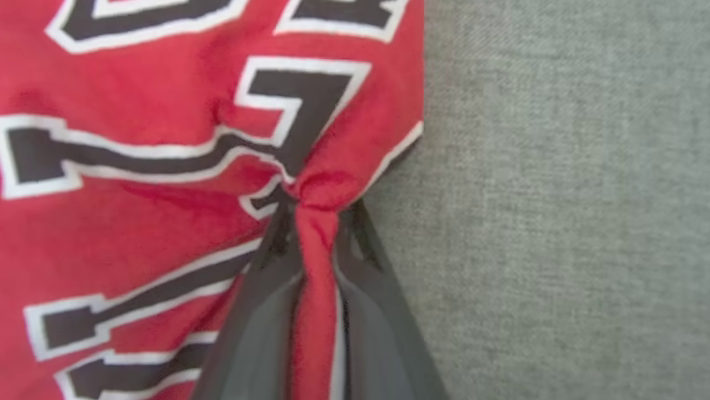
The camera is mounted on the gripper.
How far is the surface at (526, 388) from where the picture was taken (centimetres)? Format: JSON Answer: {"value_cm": 9.8}
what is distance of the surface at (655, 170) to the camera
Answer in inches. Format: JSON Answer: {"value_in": 3.9}
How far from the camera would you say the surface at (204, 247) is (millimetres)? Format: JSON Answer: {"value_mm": 89}
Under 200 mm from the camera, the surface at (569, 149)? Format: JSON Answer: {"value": true}
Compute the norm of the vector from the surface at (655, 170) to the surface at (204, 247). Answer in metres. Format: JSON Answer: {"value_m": 0.096}
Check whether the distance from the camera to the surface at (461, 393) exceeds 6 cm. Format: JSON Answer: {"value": true}
